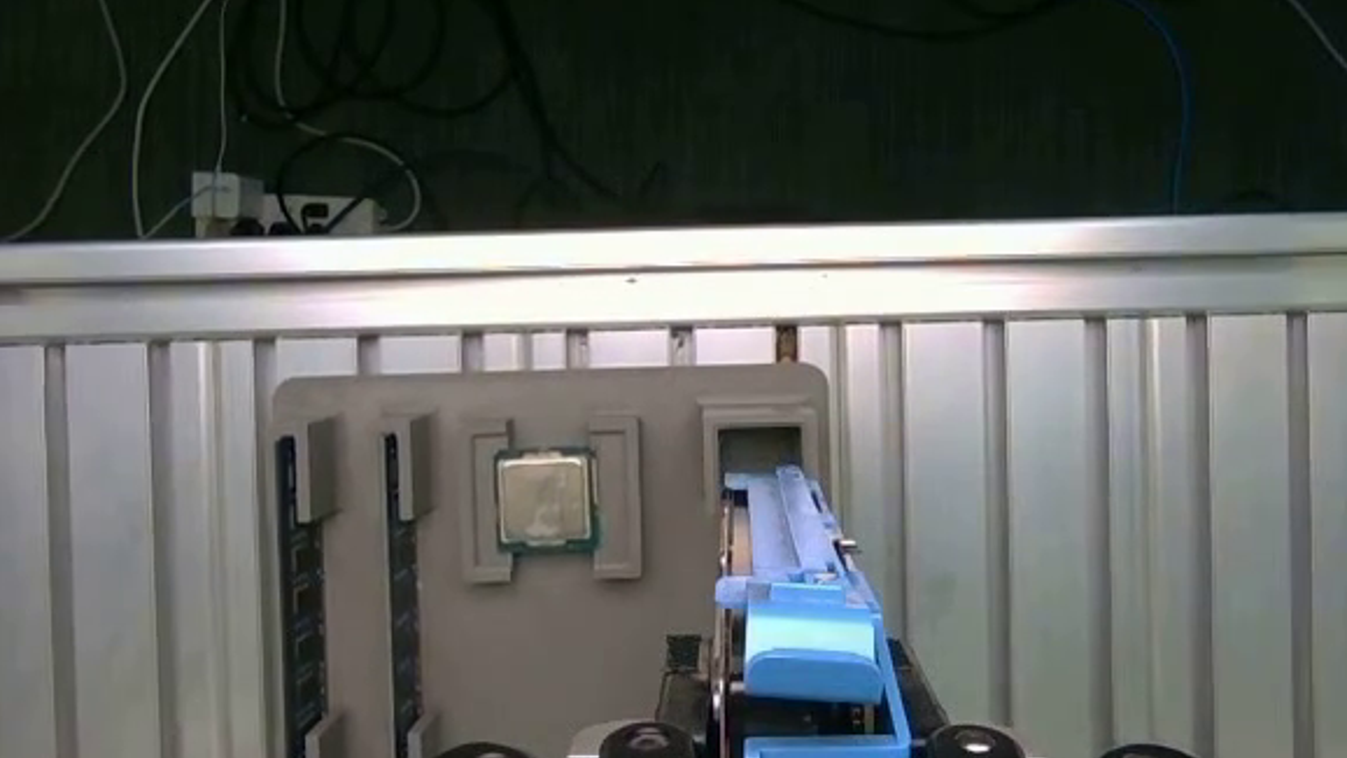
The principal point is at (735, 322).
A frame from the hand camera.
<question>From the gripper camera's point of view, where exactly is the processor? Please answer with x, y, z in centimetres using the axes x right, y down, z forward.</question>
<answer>(-6.6, 6.4, 33.2)</answer>
